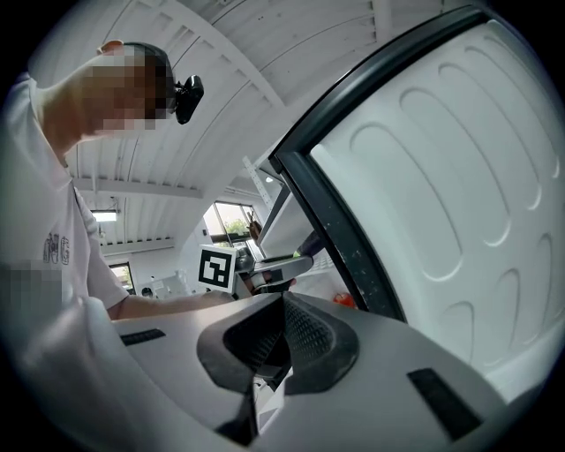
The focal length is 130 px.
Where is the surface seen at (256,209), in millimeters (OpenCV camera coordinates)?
(-1318, -846, 6505)

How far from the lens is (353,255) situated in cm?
10.1

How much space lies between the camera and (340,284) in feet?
1.601

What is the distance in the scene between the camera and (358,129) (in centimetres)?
9.1

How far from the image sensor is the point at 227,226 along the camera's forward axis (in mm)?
4826

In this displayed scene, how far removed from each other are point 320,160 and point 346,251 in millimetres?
80

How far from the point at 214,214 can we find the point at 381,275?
5189 millimetres

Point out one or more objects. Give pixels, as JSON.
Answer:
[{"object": "window", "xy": [231, 222]}]

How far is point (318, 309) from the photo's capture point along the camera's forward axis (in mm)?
77

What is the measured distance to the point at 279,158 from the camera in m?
0.134

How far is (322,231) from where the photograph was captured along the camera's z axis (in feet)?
0.411

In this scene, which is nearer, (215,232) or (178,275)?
(178,275)

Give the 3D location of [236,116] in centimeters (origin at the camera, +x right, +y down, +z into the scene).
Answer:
(-58.0, -137.1, 132.3)

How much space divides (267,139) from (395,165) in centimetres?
201.2

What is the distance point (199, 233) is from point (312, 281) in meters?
4.052

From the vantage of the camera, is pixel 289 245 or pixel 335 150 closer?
pixel 335 150

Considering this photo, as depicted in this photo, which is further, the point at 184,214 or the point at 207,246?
the point at 184,214

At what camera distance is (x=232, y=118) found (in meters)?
1.332
